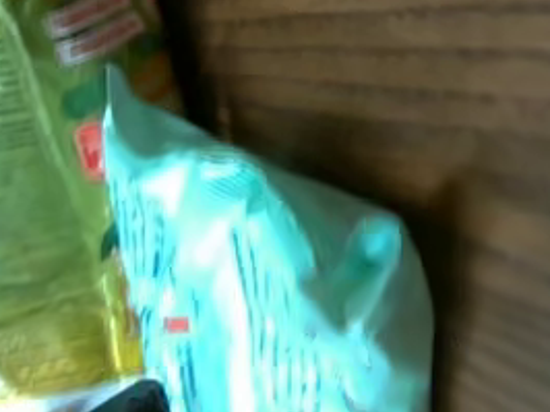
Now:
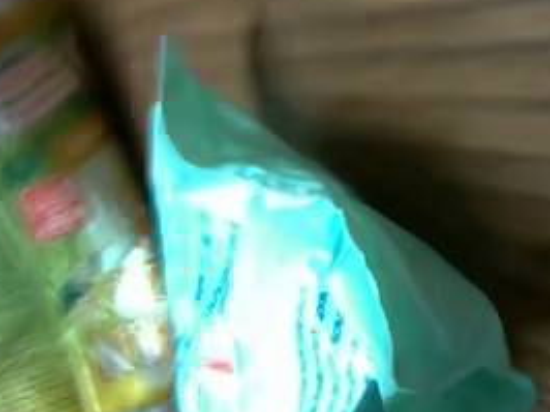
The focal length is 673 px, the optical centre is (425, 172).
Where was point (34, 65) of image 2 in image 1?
[104, 0]
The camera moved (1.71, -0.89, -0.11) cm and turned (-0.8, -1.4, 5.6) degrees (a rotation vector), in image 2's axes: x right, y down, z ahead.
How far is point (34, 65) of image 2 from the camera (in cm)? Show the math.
Match in image 1: (104, 0)
Lens distortion: small
Corrected for the turn = (104, 0) rotated by (0.8, 1.4, -5.6) degrees = (107, 23)
Disparity in x = 107 - 34 = 73 px
Pixels from centre = 107 - 425 = -318 px
Depth = (focal length * move right - pixels from centre * move ahead) / disparity = (673 * 1.71 - (-318) * (-0.11)) / 73 = (1150.83 - 34.98) / 73 = 1115.85 / 73 = 15.3 cm
